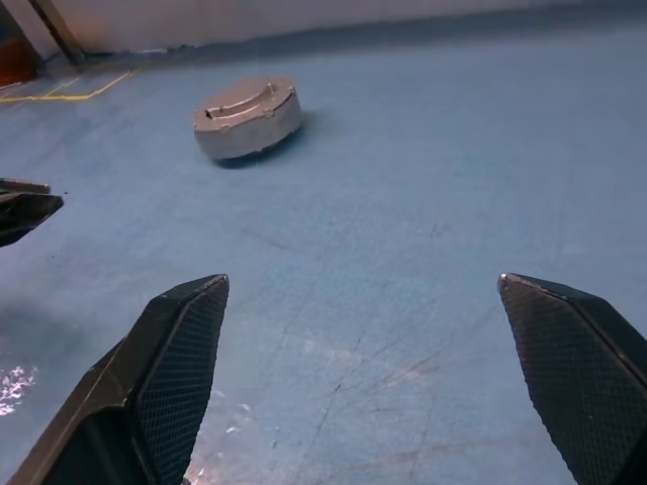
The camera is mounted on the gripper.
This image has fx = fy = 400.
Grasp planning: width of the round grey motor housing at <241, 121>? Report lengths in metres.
0.095 metres
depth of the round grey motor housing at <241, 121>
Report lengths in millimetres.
332 millimetres
